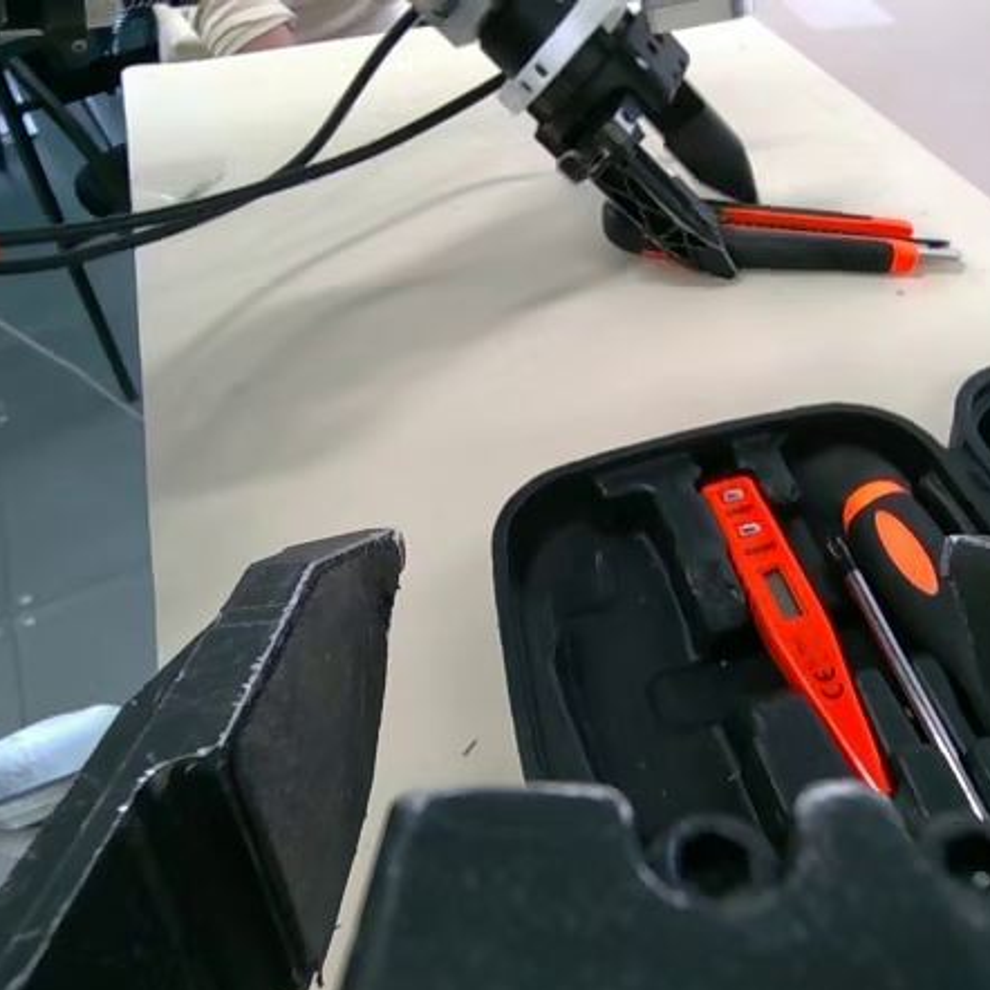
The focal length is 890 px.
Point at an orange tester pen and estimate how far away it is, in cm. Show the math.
Position in the image: (796, 628)
Edge pixels: (771, 653), (832, 620)
Span in the image = sqrt((832 - 771)**2 + (653 - 620)**2) = 69 px
Actual span ~ 1.9 cm
Depth = focal length * actual span / span in the image = 890 * 1.9 / 69 = 24.5 cm
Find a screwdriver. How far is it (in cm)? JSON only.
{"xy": [897, 561], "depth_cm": 24.7}
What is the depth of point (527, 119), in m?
0.487
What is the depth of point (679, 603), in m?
0.258
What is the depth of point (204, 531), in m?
0.293
